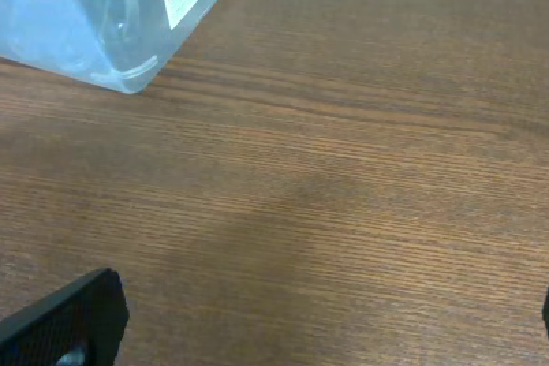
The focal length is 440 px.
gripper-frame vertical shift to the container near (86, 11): up: 4 centimeters
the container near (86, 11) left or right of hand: left
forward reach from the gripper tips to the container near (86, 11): 13 centimeters
